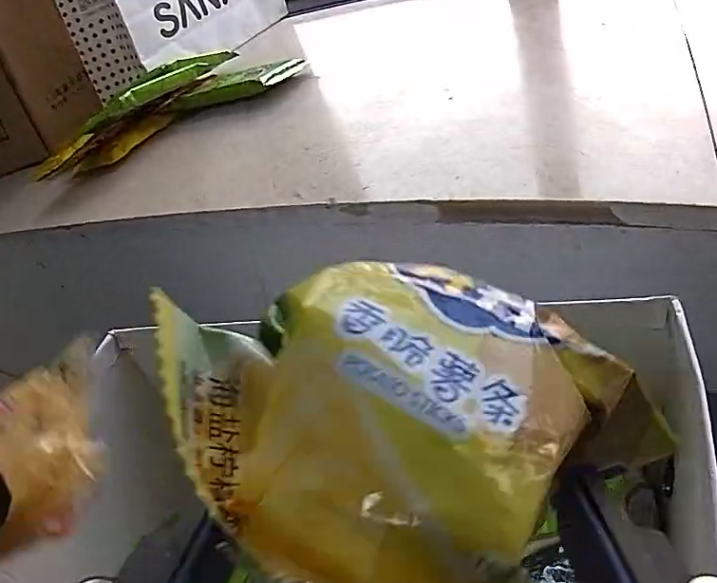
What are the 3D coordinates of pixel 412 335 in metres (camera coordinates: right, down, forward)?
(0.009, 0.007, 0.094)

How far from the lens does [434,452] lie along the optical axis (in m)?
0.08

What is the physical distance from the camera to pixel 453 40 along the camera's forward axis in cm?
48.9

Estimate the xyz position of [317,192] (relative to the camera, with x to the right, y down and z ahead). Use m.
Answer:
(-0.024, -0.057, 0.332)

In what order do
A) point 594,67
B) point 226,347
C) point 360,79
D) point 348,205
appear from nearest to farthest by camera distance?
point 226,347 < point 348,205 < point 594,67 < point 360,79

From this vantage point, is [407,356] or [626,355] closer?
[407,356]

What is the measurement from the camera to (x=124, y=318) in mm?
489

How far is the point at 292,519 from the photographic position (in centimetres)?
8.9

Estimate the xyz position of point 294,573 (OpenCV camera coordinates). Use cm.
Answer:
(-1.1, 4.6, 8.8)

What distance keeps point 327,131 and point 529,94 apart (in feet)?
0.46

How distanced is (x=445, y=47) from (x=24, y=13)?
0.49m

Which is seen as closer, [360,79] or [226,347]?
[226,347]

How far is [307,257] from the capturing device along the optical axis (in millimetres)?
346

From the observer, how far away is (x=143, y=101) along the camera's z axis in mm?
499

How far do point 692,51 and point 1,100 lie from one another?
0.71 m

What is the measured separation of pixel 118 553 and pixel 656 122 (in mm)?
391

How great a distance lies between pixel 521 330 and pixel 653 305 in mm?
137

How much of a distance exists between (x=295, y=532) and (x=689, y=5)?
1.883 ft

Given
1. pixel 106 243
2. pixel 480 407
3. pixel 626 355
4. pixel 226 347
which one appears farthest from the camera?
pixel 106 243

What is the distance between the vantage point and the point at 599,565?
79mm

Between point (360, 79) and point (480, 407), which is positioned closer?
point (480, 407)

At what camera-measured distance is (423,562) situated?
0.08 metres

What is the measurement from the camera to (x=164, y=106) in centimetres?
53.2
